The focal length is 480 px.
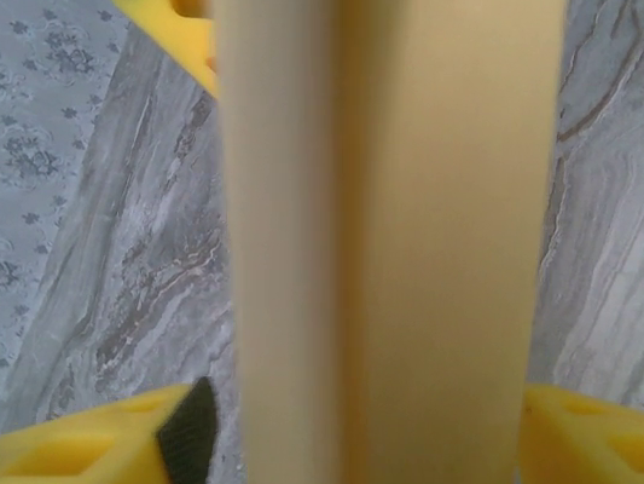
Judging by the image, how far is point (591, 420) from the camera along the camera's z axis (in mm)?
70

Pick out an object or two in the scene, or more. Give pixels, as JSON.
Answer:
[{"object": "paper box", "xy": [395, 207]}]

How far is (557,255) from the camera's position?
149mm

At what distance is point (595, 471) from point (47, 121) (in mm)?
559

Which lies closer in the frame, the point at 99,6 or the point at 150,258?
the point at 150,258

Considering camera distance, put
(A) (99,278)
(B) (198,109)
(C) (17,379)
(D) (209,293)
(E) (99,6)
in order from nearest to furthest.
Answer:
(D) (209,293)
(B) (198,109)
(A) (99,278)
(C) (17,379)
(E) (99,6)

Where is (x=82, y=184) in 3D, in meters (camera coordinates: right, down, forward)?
(-0.227, -0.055, 0.462)

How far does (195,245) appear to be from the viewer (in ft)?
0.982

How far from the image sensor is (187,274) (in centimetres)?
29.6

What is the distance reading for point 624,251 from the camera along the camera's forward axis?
136mm

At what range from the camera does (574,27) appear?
0.165 meters

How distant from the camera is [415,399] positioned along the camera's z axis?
0.200ft

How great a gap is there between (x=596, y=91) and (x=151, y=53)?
39.8 cm

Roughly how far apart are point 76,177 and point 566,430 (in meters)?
0.505

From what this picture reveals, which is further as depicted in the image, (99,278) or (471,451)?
(99,278)

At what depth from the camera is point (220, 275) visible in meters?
0.273

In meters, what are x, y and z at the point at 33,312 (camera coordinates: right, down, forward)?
(-0.268, 0.065, 0.456)

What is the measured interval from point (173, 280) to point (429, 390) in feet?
0.873
